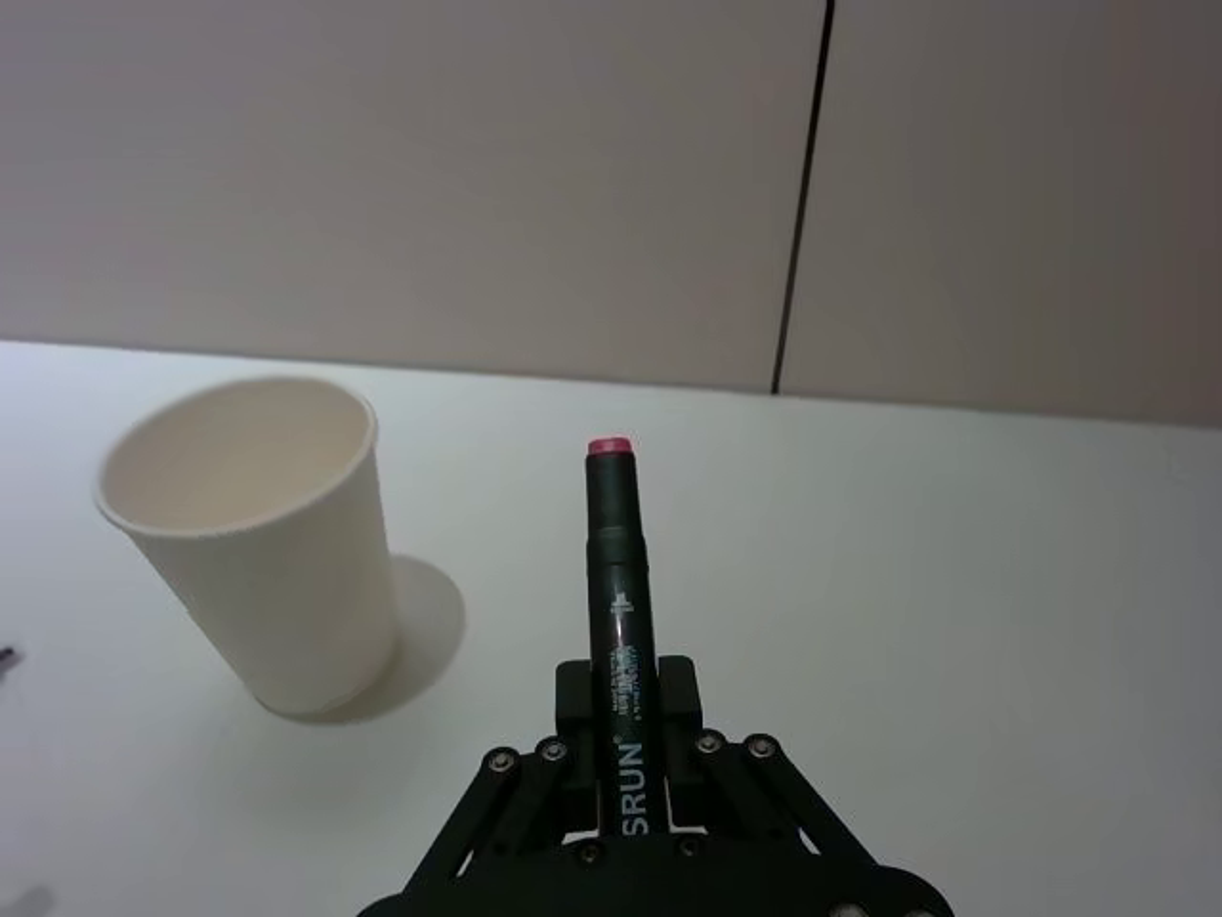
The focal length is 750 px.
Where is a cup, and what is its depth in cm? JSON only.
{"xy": [260, 549], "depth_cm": 25.1}
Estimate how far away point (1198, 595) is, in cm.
33.9
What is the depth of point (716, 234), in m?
0.45
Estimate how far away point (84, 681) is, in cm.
30.1
